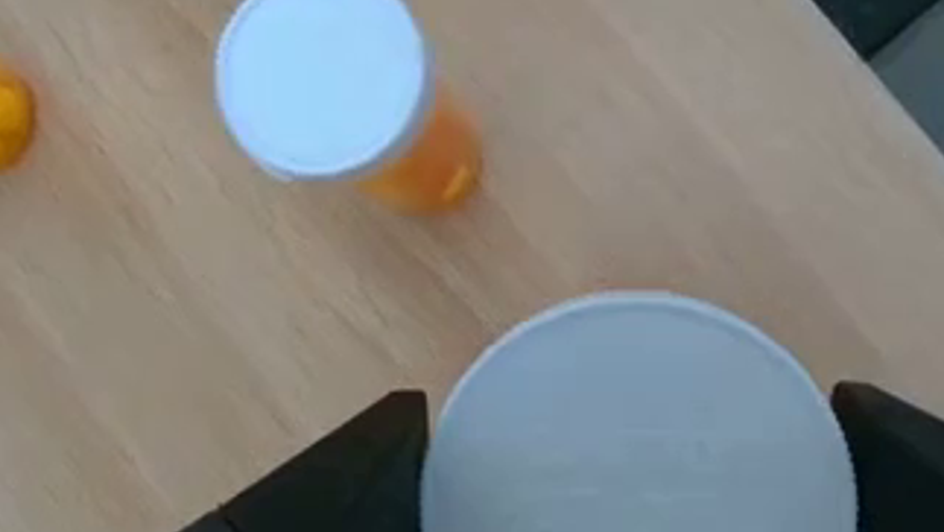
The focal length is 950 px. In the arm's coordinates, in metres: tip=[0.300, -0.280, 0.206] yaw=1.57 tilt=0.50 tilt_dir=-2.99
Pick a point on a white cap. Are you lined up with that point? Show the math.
White cap: pixel (641, 510)
Going straight down, the gripper lands at: (633, 428)
Offset right in the image: about 0.001 m
Offset up in the image: about -0.007 m
Image right, in the arm's axes = (cos(yaw), sin(yaw)) = (cos(1.57), sin(1.57)) = (0.001, 1.000)
Image up, in the arm's axes = (-sin(yaw), cos(yaw)) = (-1.000, 0.001)
Move = offset right * image right + offset up * image up = 0.001 * (0.001, 1.000) + (-0.007) * (-1.000, 0.001) = (0.007, 0.001) m
Goal = tip + move = (0.300, -0.280) + (0.007, 0.001) = (0.307, -0.279) m
Distance to move = sqrt(0.007^2 + 0.001^2) = 0.007 m
Lined up (within 0.02 m)? 0.007 < 0.02, so yes
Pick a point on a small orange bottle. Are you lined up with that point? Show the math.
Small orange bottle: pixel (337, 106)
Going straight down, the gripper lands at: (633, 428)
Offset right in the image: about -0.036 m
Offset up in the image: about 0.039 m
Image right, in the arm's axes = (cos(yaw), sin(yaw)) = (cos(1.57), sin(1.57)) = (0.001, 1.000)
Image up, in the arm's axes = (-sin(yaw), cos(yaw)) = (-1.000, 0.001)
Move = offset right * image right + offset up * image up = -0.036 * (0.001, 1.000) + 0.039 * (-1.000, 0.001) = (-0.039, -0.036) m
Goal = tip + move = (0.300, -0.280) + (-0.039, -0.036) = (0.261, -0.316) m
Distance to move = sqrt((-0.039)^2 + (-0.036)^2) = 0.053 m
Lined up (within 0.02 m)? 0.053 >= 0.02, so no
